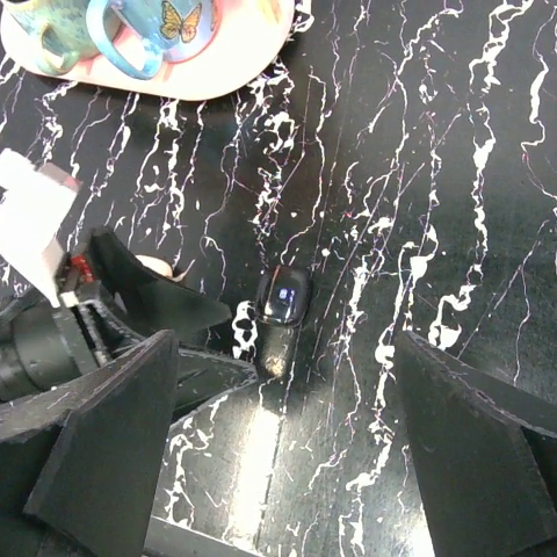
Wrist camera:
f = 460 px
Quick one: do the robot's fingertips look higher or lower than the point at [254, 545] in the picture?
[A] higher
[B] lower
[A]
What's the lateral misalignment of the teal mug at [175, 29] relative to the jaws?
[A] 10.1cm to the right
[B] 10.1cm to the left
[B]
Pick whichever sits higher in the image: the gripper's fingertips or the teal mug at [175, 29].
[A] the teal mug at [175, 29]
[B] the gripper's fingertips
[A]
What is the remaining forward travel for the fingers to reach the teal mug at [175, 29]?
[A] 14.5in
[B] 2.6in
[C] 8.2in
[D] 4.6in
[A]
